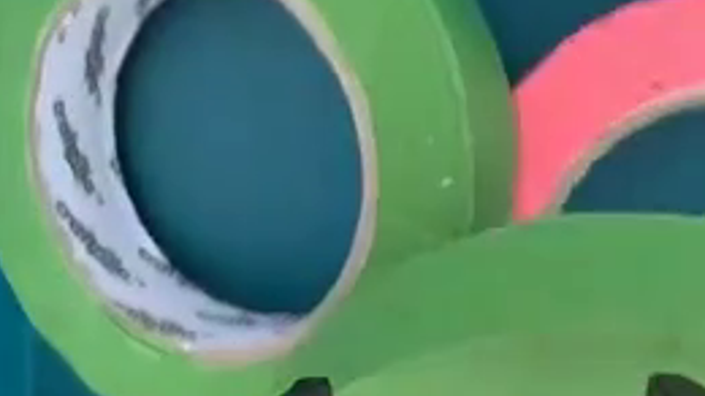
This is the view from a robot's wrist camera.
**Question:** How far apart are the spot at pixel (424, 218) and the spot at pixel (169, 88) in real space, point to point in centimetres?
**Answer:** 7.6cm.

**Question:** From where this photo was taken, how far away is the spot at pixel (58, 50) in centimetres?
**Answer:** 18.5cm.

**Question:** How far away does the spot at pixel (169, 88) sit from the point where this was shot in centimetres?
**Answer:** 21.3cm.

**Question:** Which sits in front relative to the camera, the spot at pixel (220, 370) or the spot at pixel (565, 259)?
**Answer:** The spot at pixel (565, 259).

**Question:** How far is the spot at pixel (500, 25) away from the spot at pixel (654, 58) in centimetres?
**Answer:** 4.6cm.

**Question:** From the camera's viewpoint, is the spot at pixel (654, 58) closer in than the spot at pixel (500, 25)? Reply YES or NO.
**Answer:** YES.

